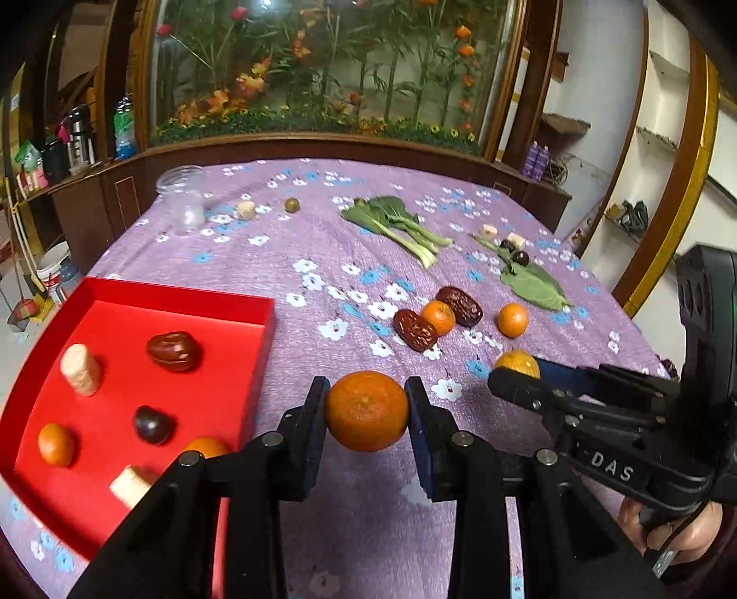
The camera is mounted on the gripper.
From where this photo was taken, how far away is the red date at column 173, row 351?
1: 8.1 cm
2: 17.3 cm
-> 2
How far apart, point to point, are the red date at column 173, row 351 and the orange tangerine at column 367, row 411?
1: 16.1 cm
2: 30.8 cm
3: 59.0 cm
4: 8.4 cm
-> 1
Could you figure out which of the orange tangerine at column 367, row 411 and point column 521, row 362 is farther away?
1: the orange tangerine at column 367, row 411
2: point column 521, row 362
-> 2
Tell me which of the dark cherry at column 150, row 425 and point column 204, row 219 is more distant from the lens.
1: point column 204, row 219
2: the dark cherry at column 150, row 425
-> 1
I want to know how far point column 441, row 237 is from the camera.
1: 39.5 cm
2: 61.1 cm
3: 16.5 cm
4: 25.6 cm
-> 1
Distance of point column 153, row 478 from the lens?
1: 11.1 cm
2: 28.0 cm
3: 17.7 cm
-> 1
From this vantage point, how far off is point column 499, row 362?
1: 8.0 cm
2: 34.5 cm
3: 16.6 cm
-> 3
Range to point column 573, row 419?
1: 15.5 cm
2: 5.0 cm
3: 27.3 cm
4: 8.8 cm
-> 4
